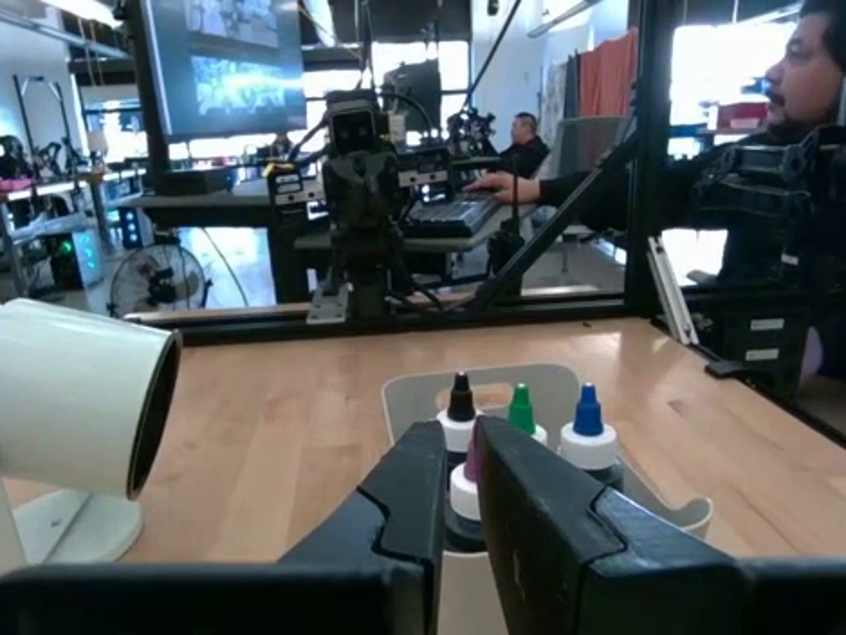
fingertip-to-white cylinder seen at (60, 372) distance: 283 mm.
